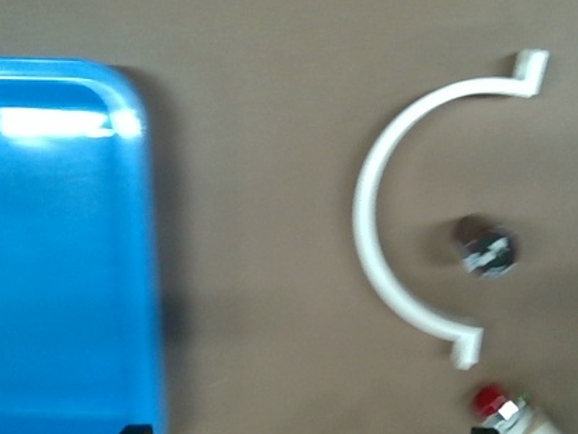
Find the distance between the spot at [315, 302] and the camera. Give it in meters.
~0.362 m.
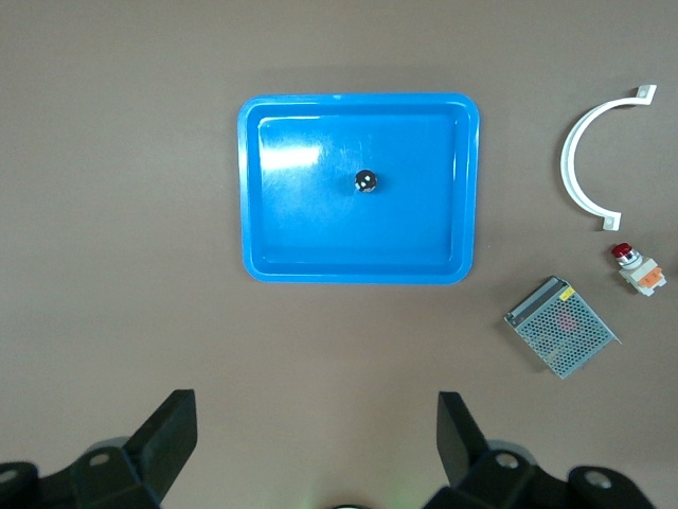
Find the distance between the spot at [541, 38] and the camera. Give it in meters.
~0.562 m.
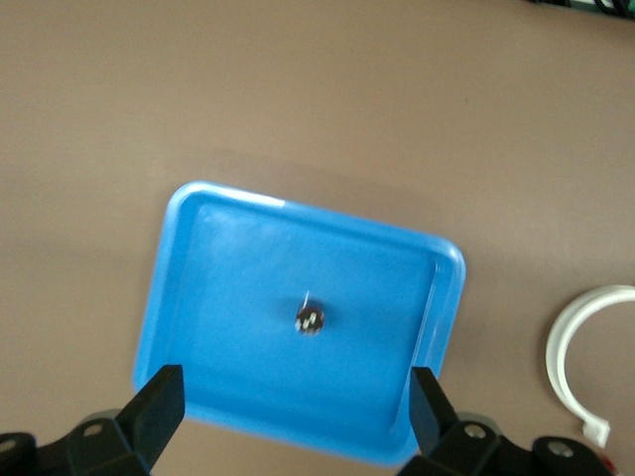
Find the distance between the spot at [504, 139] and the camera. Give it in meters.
~0.437 m.
